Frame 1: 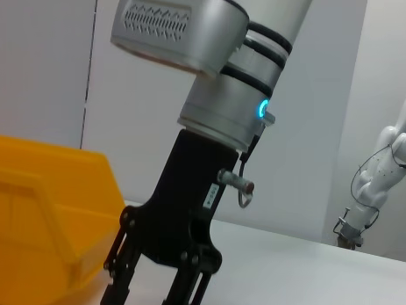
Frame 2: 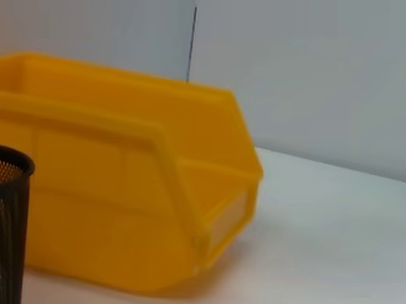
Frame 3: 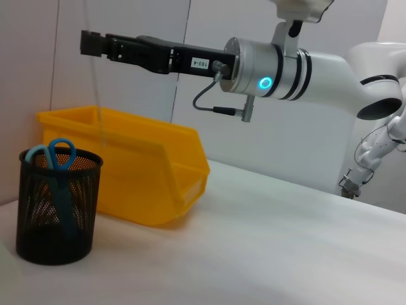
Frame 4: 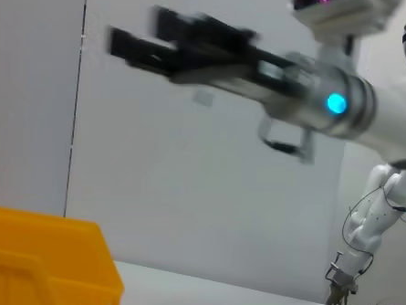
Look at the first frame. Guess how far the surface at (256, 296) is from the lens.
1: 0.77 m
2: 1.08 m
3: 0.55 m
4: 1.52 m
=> 3
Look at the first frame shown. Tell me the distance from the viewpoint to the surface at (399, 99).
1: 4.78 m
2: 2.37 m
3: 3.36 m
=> 2
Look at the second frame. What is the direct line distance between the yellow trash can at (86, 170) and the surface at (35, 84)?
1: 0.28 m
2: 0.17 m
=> 2
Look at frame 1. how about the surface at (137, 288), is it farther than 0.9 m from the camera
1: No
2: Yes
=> 1
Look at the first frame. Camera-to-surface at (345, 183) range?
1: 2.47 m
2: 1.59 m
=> 1
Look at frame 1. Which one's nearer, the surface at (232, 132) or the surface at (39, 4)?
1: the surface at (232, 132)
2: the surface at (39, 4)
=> 1
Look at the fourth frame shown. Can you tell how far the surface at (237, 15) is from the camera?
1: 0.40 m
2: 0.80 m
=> 2
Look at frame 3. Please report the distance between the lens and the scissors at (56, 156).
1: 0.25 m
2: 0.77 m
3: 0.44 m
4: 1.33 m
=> 3
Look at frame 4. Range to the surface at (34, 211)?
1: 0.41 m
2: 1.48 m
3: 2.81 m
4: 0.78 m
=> 4
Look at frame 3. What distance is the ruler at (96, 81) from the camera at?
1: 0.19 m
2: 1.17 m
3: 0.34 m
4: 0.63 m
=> 4
